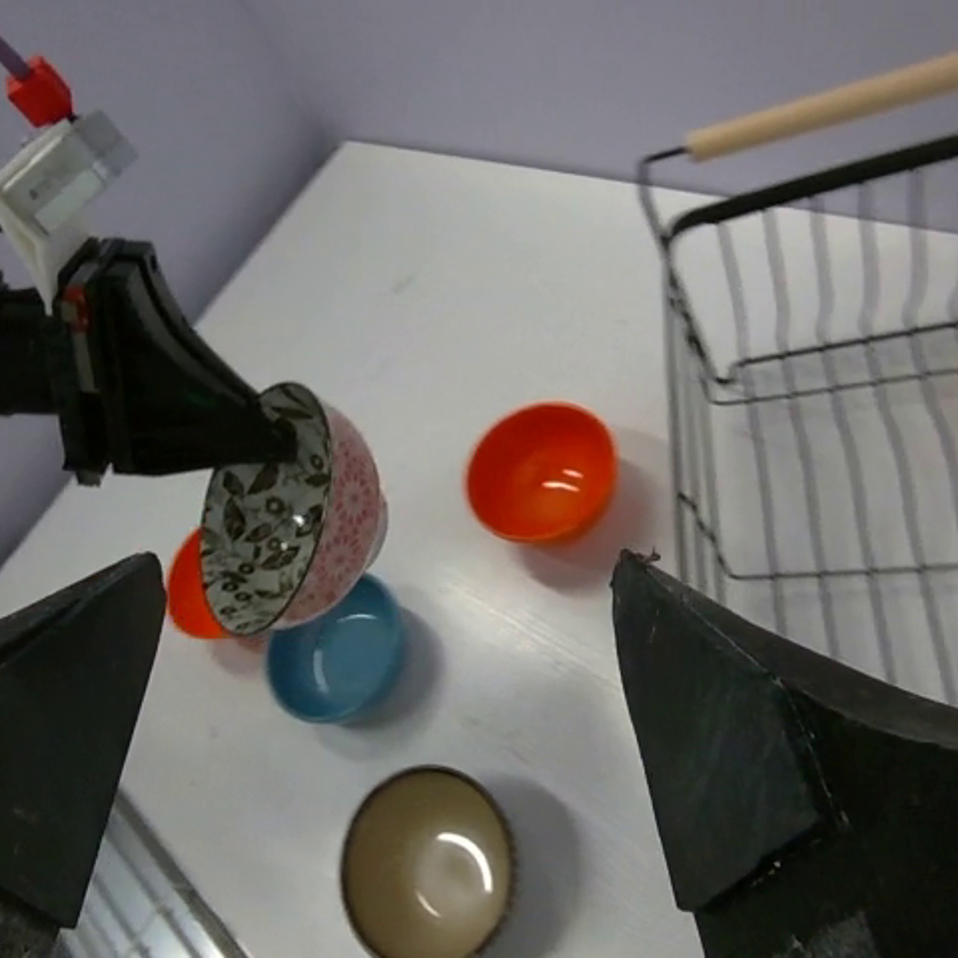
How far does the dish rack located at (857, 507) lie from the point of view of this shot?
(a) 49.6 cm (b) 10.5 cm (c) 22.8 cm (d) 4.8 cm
(a)
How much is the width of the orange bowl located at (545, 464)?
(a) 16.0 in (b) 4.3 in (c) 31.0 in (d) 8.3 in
(b)
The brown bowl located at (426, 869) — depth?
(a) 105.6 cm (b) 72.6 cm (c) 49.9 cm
(c)
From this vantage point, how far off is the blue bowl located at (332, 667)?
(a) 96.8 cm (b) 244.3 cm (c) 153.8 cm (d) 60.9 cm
(d)
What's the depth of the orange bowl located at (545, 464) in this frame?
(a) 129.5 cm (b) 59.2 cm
(b)
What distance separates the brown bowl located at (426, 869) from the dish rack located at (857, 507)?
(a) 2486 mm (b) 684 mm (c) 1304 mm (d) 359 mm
(d)
